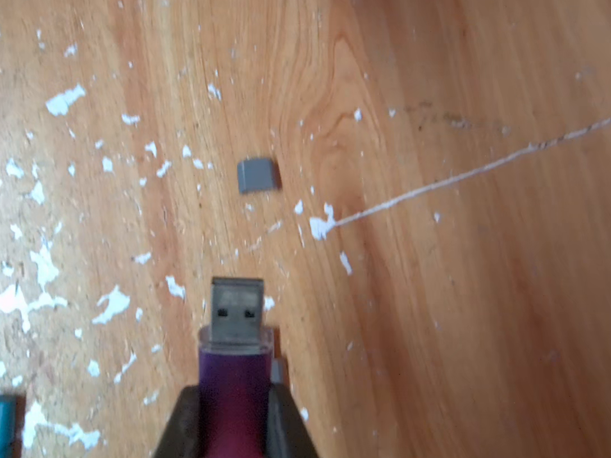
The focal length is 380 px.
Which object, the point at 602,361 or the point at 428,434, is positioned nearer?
the point at 428,434

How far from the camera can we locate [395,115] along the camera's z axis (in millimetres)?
211

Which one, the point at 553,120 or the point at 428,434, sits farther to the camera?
the point at 553,120

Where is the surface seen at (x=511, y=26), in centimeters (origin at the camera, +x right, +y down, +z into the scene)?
(11.4, -10.8, 23.1)

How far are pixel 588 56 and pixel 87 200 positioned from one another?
11.28 inches

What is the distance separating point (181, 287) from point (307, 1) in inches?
6.19

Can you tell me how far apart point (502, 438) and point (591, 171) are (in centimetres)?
14.0

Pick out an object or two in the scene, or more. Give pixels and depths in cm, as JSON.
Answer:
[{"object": "purple USB drive", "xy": [235, 388], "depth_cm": 9.3}, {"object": "metal connector", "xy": [236, 310], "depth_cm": 9.4}]

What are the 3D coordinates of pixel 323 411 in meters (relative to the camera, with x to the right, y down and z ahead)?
(0.006, 0.081, 0.195)

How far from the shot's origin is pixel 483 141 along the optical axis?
22.3 centimetres

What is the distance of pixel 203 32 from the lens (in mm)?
187

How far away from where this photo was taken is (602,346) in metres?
0.233

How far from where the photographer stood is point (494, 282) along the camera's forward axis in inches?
8.66

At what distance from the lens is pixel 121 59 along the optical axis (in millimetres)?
176

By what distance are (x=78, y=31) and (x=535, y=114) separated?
0.824 ft

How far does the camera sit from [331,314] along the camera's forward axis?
0.198 m

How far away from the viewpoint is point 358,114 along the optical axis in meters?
0.206

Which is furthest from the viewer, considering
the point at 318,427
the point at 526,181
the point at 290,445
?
the point at 526,181
